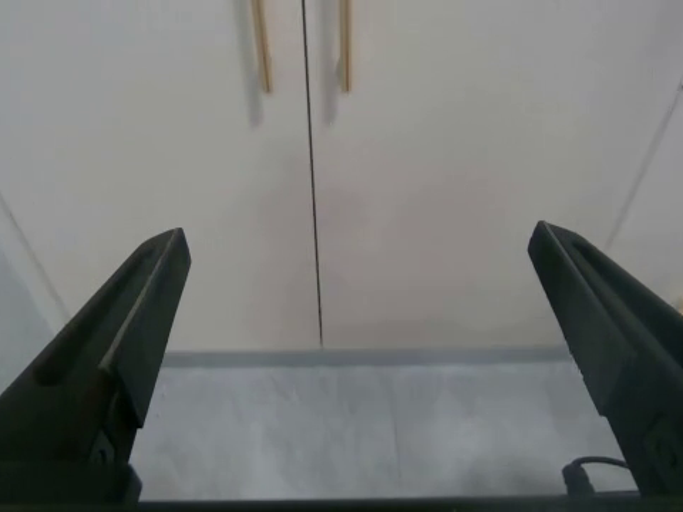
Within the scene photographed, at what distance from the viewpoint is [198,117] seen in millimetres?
518

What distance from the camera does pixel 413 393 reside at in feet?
2.908

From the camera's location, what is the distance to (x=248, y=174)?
571 millimetres

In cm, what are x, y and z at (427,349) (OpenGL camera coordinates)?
(16.7, -18.2, -90.4)

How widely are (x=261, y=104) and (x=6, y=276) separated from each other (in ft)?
1.492

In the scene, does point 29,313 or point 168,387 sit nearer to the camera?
point 29,313

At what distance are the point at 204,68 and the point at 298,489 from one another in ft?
2.120

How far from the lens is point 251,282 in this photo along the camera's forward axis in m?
0.698

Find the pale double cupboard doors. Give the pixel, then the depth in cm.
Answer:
[443, 171], 58.3 cm

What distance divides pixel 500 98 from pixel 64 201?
1.801ft

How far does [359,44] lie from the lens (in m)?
0.475

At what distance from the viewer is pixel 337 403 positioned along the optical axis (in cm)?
87.1

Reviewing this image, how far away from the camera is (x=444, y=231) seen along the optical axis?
0.647 m

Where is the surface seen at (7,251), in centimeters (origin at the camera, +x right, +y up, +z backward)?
(-47.0, 0.7, -62.8)

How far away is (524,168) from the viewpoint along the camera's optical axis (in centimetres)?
58.5

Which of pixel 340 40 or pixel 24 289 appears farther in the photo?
pixel 24 289

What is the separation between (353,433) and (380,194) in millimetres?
458

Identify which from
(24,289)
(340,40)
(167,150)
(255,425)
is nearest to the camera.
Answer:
(340,40)
